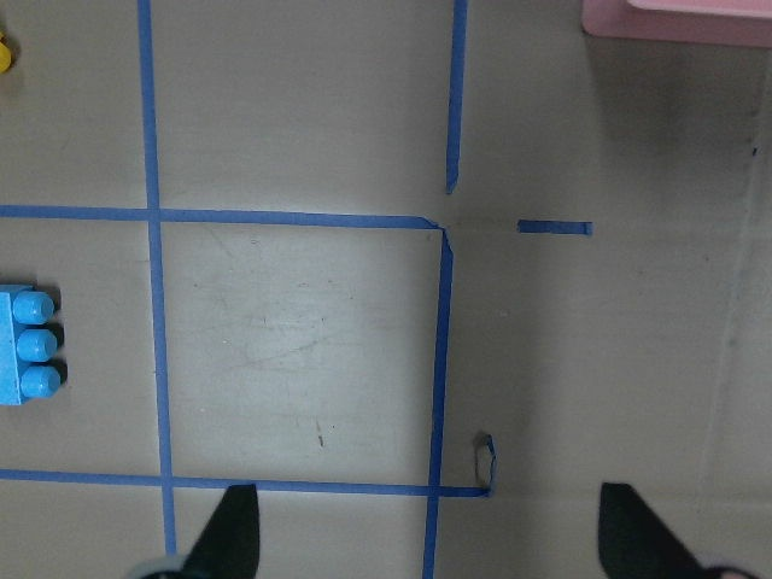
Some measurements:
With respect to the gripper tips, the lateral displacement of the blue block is 31 cm left.
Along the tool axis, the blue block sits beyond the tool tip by 29 cm.
